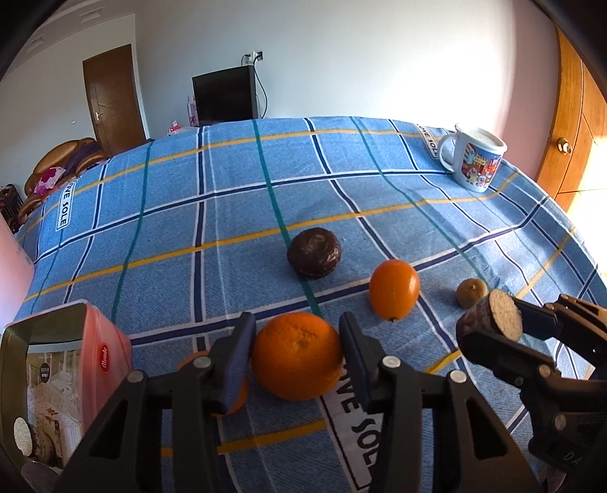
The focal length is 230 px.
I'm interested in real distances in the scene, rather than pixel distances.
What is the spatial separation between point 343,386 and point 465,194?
0.335 m

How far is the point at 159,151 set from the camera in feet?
0.812

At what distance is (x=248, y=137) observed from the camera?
272mm

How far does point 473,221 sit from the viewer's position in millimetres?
225

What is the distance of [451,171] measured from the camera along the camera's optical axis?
1.031 ft

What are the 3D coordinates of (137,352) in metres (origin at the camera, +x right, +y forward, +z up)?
(-0.109, 0.122, -0.063)

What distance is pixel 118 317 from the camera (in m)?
0.137

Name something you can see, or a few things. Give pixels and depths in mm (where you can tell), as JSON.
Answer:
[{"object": "printed mug", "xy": [475, 161], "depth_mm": 255}, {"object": "smaller orange", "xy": [240, 399]}, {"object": "dark brown round fruit", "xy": [314, 252], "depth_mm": 161}, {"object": "large orange", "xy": [296, 356], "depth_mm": 94}, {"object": "open pink tin box", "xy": [57, 383]}, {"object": "small brown fruit", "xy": [471, 292], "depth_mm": 135}]

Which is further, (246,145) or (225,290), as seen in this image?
(246,145)

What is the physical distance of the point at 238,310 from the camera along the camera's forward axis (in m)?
0.148

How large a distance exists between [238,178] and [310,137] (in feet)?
0.385

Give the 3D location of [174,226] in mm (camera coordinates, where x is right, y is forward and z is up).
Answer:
(-124, 211, 33)

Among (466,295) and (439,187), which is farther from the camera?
(439,187)

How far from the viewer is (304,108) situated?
119.8 cm

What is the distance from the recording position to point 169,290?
6.19 inches

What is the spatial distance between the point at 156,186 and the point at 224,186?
0.297ft

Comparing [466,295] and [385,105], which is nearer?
[466,295]

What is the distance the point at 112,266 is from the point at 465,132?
49.0cm
